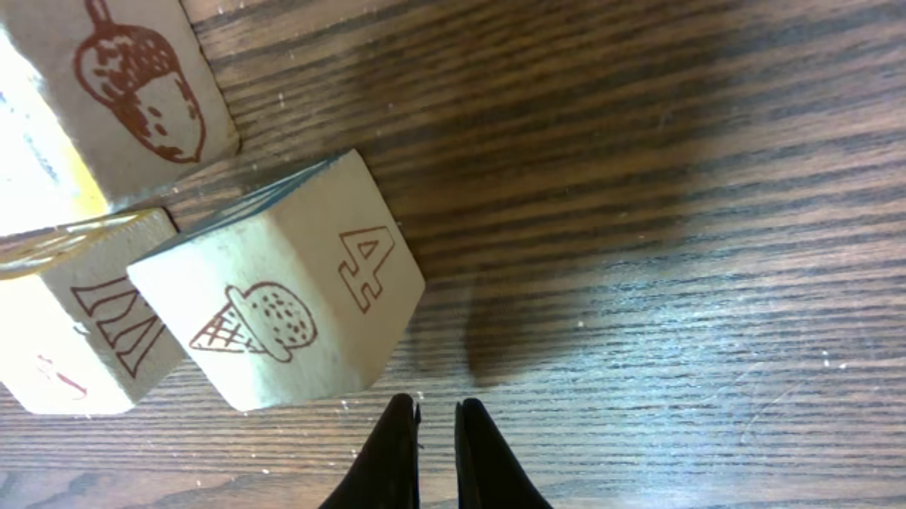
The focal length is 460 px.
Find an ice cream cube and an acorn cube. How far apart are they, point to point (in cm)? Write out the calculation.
Ice cream cube: at (276, 304), depth ≈ 6.2 cm
Acorn cube: at (135, 78), depth ≈ 6.7 cm
Offset in the image plane ≈ 4.0 cm
Depth offset = 6.7 - 6.2 = 0.5 cm
Straight-line distance = √(offset in the image plane² + depth offset²) = √(4.0² + 0.5²) = 4.0 cm
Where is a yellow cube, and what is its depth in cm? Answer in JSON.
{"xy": [29, 177], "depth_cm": 6.3}
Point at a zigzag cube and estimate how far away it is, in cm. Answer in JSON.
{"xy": [85, 340], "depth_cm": 8.1}
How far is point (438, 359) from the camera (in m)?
0.103
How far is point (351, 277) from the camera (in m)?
0.069
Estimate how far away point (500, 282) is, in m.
0.089
